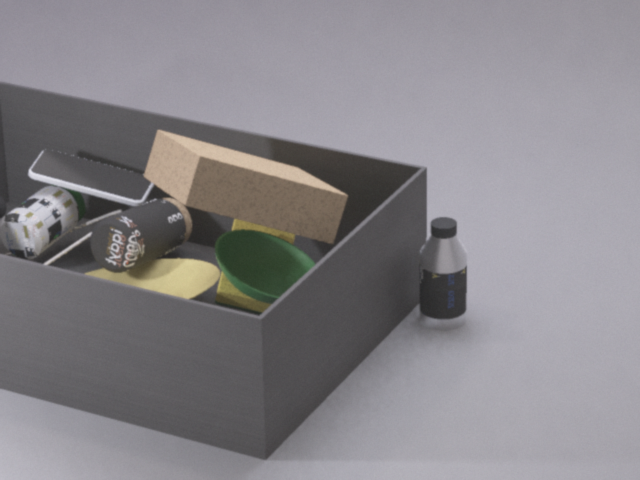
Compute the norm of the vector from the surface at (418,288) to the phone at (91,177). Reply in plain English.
The distance separating the surface at (418,288) and the phone at (91,177) is roughly 0.42 meters.

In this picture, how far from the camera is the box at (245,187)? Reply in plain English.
Along the camera's viewing axis, the box at (245,187) is 2.43 meters out.

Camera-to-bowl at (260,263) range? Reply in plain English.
The depth at the bowl at (260,263) is 2.57 meters.

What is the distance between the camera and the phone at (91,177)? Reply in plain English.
The depth at the phone at (91,177) is 2.72 meters.

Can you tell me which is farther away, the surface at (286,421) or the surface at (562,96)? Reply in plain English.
Of the surface at (286,421) and the surface at (562,96), the more remote from the camera is the surface at (562,96).

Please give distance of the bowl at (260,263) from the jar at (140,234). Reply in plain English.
The 3D distance between the bowl at (260,263) and the jar at (140,234) comes to 0.16 meters.

